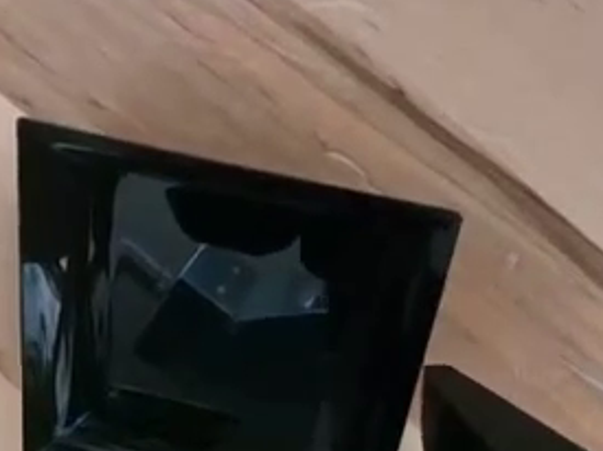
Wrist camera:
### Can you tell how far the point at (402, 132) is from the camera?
11 centimeters

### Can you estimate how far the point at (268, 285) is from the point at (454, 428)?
4 centimeters

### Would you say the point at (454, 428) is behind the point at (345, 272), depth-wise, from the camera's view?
no

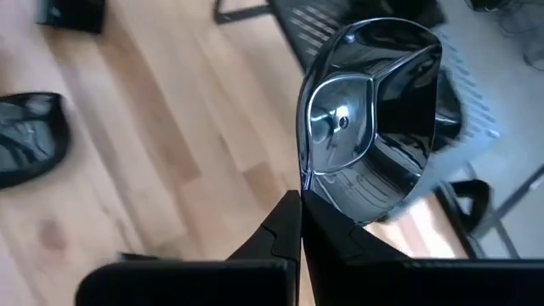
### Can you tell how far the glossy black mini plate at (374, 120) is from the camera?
15 centimeters

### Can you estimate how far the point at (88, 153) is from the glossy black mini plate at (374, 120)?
29 centimeters

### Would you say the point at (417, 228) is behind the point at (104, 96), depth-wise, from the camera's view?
yes

